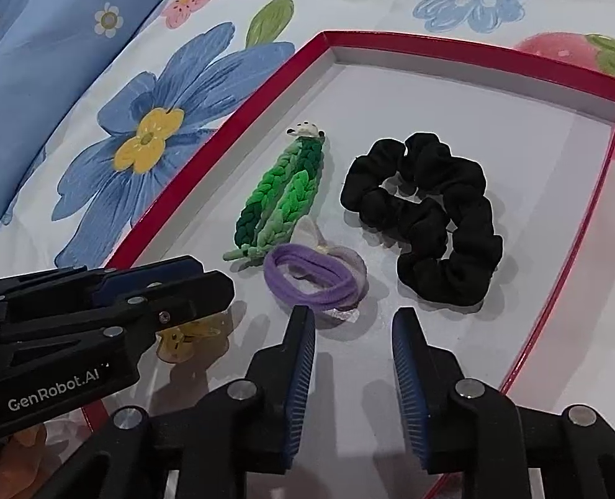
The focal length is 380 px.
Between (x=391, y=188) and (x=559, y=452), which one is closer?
(x=559, y=452)

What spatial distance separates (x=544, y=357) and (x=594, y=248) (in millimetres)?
52

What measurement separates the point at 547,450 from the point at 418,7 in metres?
0.31

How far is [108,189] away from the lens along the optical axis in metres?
0.31

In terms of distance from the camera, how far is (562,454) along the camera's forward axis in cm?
6.0

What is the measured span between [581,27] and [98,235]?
15.33 inches

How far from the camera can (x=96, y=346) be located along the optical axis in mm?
100

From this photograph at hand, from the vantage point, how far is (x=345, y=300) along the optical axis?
0.16 meters

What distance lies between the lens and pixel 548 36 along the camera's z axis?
0.18m

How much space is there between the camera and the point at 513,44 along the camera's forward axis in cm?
19.4

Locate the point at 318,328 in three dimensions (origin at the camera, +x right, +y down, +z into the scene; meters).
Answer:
(0.005, 0.035, 0.167)

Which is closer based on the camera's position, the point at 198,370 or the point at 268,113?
the point at 198,370

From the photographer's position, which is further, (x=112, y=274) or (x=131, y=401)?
(x=131, y=401)

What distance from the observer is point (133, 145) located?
32.7 cm

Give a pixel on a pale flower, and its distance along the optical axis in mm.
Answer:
(108,20), 422 mm

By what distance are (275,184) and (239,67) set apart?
0.15 m

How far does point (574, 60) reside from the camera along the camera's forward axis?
161mm

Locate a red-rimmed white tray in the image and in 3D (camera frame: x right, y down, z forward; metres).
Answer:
(469, 48), at (0.091, -0.114, 0.181)

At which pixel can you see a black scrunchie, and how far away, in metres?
[425, 219], 0.146 metres

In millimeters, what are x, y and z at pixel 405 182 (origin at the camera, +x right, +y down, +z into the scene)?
(46, -31, 173)

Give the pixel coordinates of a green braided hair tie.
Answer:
(282, 200)
